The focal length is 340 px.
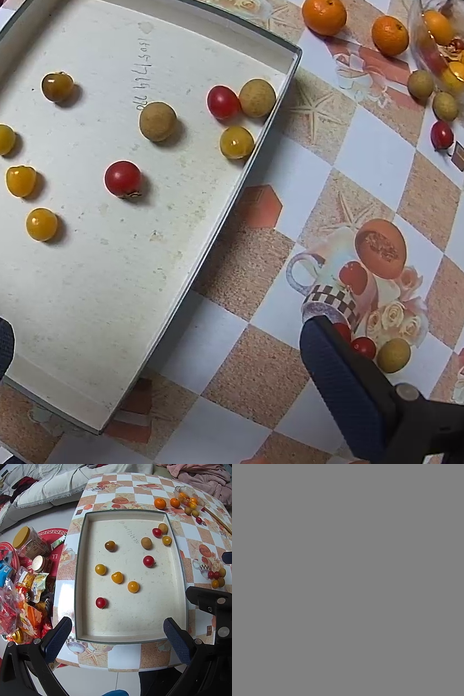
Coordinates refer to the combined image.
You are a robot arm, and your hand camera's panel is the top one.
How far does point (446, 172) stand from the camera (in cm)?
26.8

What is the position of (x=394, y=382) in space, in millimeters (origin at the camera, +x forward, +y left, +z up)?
(246, -143, -124)

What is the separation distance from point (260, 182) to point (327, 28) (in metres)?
0.15

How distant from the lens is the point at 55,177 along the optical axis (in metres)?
0.21

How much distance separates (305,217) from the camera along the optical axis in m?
0.24

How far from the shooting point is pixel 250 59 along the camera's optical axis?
0.24 m

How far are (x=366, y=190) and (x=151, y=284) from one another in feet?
0.57

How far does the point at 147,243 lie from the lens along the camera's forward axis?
0.22 meters

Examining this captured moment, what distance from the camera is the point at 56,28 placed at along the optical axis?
0.22 meters

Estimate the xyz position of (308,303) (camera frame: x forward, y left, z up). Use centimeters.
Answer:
(23.8, -5.6, -5.0)

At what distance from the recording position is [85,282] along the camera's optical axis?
8.26 inches

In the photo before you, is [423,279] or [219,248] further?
[423,279]

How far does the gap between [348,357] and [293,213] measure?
0.516 feet

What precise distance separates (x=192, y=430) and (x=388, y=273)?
0.19 m

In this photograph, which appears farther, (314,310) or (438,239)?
(438,239)

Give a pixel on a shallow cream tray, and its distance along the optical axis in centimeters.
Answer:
(74, 321), 20.7 centimeters

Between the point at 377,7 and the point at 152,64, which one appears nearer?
the point at 152,64

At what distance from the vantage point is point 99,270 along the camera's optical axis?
21.2 centimetres
